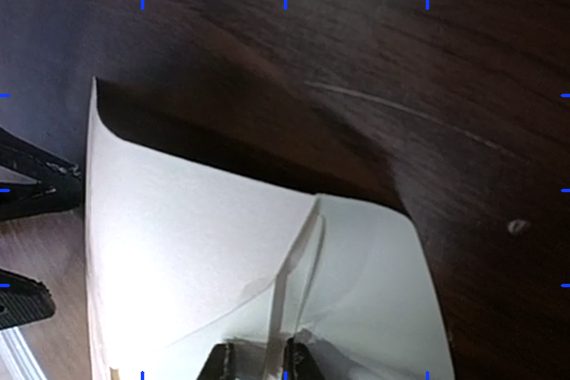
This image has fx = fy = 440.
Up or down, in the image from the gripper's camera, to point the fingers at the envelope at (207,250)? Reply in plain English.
Up from the camera's view.

